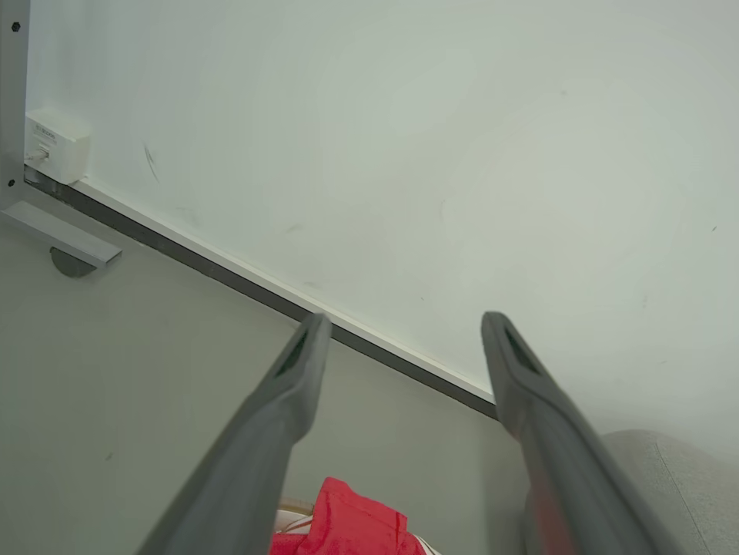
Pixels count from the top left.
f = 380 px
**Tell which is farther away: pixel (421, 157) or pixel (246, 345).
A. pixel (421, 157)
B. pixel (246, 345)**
B

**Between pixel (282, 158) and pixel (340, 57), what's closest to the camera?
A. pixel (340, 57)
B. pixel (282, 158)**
A

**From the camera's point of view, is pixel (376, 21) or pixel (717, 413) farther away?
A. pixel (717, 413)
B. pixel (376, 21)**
A

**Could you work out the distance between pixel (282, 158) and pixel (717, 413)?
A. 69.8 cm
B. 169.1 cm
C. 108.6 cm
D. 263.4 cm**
C

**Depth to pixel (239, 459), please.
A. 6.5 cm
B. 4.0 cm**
A

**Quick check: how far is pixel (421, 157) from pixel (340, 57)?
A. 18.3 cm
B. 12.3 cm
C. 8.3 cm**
A

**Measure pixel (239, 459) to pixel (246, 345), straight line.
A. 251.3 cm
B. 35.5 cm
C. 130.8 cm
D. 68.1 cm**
D

